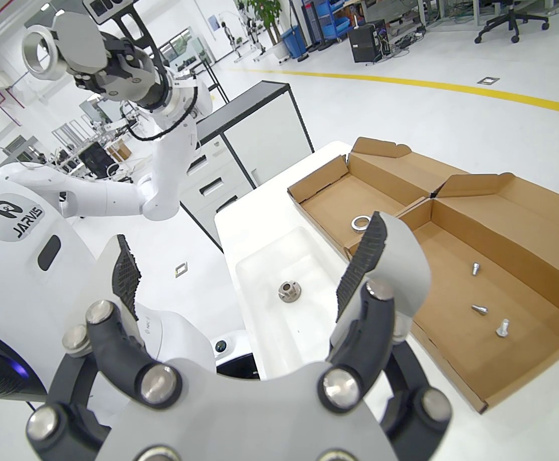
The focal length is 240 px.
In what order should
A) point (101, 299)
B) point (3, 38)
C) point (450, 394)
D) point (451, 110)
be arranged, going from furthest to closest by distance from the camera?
point (3, 38)
point (451, 110)
point (450, 394)
point (101, 299)

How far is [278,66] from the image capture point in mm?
4787

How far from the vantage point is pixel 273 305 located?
0.594 metres

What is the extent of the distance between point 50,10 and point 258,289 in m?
7.345

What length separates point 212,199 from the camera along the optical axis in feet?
4.010

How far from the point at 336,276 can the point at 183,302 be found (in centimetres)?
149.6

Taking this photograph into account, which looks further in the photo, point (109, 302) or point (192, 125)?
point (192, 125)

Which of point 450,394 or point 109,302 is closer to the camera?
point 109,302

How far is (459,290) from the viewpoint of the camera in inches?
18.08

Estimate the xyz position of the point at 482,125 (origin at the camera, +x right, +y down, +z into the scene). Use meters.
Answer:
(1.437, -0.742, 1.728)

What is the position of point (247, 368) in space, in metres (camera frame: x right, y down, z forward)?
(-0.084, 0.340, 0.595)

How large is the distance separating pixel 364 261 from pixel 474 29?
4.201m

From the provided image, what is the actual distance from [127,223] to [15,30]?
532.2cm

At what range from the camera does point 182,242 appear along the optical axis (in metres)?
2.304

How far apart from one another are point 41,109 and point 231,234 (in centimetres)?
704.9

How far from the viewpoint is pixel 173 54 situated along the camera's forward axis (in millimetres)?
4884

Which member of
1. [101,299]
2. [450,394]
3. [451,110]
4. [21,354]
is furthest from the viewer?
[451,110]

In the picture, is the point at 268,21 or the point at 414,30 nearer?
the point at 414,30

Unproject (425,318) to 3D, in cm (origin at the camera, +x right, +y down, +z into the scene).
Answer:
(25.7, 15.7, 44.9)

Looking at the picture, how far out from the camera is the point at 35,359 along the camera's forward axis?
0.269 meters

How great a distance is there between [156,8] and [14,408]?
6755 mm

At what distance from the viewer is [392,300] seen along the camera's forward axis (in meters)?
0.080

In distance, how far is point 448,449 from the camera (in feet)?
1.077
